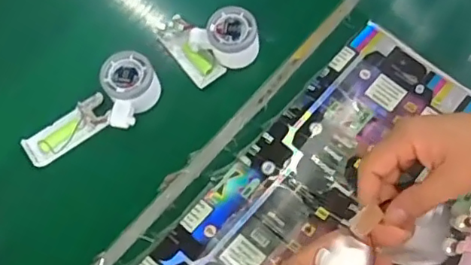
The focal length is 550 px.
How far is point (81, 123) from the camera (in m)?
0.620
